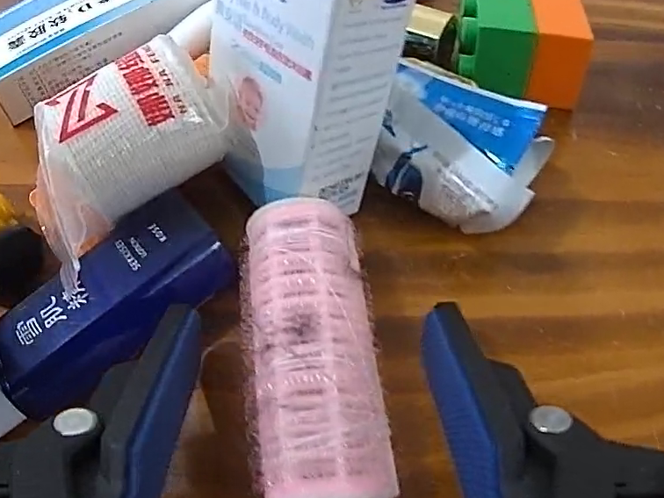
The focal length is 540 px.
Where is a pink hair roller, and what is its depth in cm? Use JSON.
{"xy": [317, 362], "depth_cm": 9.6}
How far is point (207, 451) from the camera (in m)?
0.112
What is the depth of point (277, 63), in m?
0.122
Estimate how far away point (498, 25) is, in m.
0.153
